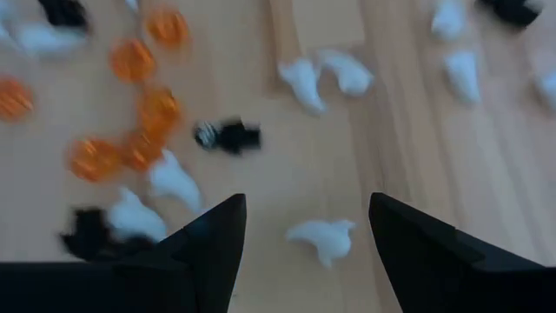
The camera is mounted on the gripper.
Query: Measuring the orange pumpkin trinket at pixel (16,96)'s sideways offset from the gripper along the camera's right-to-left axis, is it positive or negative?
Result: positive
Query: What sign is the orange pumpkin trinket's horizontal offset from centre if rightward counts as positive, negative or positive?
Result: negative
